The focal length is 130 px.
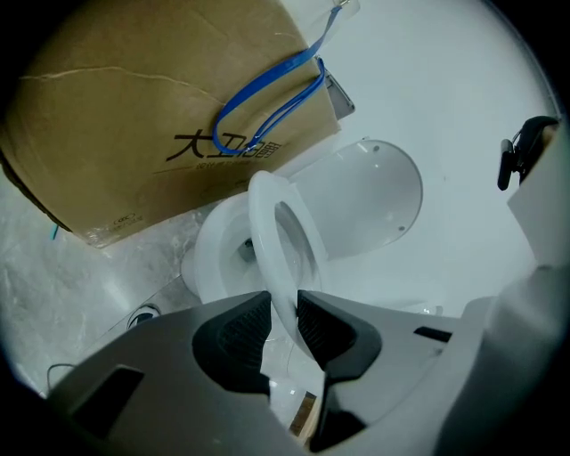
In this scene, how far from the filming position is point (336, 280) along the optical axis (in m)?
0.872

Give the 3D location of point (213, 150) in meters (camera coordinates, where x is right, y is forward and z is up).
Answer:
(-0.155, 0.249, 0.165)

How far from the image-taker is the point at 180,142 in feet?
0.555

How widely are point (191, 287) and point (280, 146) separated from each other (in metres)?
0.624

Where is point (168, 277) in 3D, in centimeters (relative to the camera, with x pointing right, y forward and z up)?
(-44.9, 40.8, -19.8)

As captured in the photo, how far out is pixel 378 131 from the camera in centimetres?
45.9

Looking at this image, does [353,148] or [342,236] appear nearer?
[353,148]

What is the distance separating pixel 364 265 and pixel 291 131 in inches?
31.75

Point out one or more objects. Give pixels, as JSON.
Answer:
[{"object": "seat", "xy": [266, 214]}]

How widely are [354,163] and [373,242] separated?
0.283 meters

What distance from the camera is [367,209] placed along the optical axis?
0.409 meters

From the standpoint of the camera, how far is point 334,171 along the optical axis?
15.83 inches

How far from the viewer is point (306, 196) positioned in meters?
0.468

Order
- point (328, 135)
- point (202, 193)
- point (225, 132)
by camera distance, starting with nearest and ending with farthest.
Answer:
point (225, 132)
point (202, 193)
point (328, 135)

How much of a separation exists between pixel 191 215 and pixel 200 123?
0.508 metres

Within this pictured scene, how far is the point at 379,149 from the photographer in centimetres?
32.8

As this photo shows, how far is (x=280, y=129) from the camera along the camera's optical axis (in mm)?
311

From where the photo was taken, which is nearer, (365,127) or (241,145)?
(241,145)
